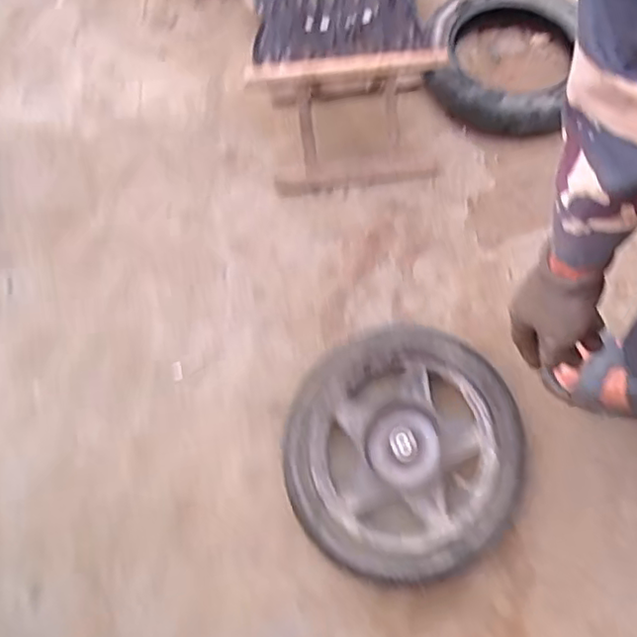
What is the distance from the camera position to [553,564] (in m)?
0.952

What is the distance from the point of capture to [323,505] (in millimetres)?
933

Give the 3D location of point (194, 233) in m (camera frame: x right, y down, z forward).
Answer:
(-0.219, -0.164, 1.169)

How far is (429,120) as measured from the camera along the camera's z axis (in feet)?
3.859

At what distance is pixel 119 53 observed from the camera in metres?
1.320

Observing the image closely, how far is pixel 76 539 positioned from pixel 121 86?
86.3 centimetres

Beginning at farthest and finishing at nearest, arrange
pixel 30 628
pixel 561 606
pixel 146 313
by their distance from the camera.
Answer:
pixel 146 313
pixel 30 628
pixel 561 606

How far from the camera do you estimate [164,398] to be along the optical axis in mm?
1100

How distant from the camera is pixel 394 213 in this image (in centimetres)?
111.8

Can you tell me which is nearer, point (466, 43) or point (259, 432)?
point (259, 432)

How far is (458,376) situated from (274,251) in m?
0.403

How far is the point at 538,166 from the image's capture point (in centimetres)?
111.2

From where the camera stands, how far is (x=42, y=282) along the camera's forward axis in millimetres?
1160

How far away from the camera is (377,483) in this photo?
3.112 ft

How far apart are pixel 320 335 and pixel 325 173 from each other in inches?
11.56

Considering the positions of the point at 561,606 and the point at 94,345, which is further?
the point at 94,345

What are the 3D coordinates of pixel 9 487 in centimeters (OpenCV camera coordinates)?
(-44.5, 22.8, 106.8)

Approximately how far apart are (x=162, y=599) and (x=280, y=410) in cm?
28.8

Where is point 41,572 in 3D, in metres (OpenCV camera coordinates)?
(-0.381, 0.337, 1.045)

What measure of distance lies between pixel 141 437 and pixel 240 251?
0.334m

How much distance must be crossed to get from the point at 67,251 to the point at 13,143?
0.762ft

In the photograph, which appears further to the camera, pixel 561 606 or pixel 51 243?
pixel 51 243

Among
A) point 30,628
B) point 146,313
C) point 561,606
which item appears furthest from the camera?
point 146,313
